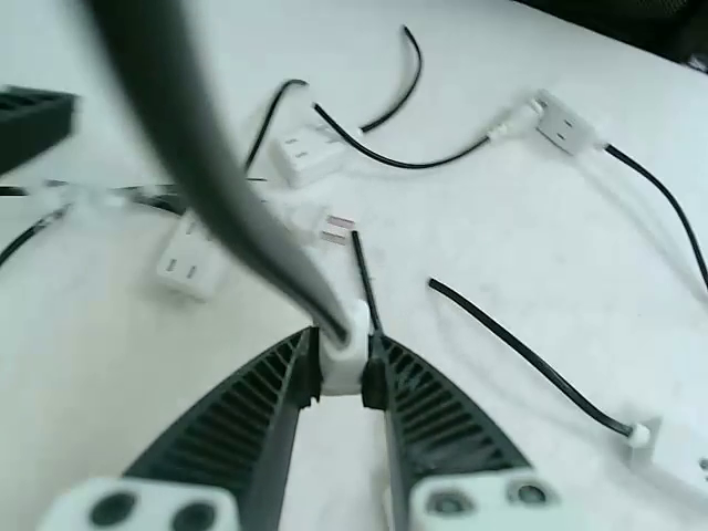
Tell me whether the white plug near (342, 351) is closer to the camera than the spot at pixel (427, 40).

yes

